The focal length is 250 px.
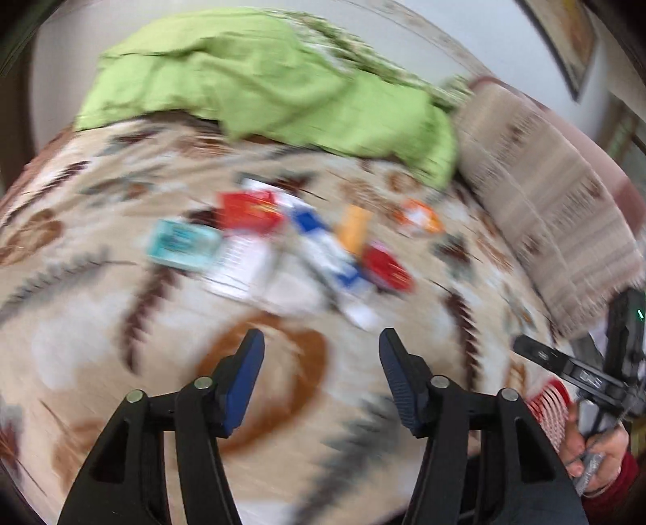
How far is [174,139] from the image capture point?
0.38 m

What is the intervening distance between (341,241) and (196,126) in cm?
43.8

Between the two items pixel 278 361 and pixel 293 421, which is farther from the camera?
pixel 278 361

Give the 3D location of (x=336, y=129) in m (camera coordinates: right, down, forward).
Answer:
(0.034, -0.346, 0.545)

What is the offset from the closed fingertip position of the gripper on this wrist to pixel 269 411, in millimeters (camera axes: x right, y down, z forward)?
(-43, 81, 45)

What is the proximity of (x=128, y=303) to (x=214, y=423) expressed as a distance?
198mm

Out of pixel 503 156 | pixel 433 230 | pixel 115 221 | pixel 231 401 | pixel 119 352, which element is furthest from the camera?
pixel 503 156

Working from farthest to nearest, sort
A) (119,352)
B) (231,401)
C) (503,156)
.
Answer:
(503,156)
(119,352)
(231,401)

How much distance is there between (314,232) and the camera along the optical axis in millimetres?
257

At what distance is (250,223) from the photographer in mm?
259

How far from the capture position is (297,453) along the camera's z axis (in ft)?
0.52

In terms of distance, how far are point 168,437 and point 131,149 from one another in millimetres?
477

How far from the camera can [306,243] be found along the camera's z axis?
0.25 meters

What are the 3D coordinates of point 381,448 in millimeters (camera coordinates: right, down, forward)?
(53, 163, 178)

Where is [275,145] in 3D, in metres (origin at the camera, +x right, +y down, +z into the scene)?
(-0.102, -0.269, 0.488)

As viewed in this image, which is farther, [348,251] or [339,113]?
[339,113]

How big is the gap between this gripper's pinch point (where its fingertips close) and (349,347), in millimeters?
124

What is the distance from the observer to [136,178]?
291 mm

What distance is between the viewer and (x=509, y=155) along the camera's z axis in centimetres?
50.1

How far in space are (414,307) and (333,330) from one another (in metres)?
0.13

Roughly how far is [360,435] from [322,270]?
6.44 inches

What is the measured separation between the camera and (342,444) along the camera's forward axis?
173 mm

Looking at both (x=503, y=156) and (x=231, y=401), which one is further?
(x=503, y=156)

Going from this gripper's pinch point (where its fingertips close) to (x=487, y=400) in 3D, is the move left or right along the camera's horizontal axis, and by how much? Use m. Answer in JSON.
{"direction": "right", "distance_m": 0.059}

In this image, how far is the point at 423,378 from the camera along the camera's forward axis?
77 millimetres

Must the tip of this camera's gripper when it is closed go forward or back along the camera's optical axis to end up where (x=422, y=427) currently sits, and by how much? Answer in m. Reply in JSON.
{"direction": "back", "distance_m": 0.068}

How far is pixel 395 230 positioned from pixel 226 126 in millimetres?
385
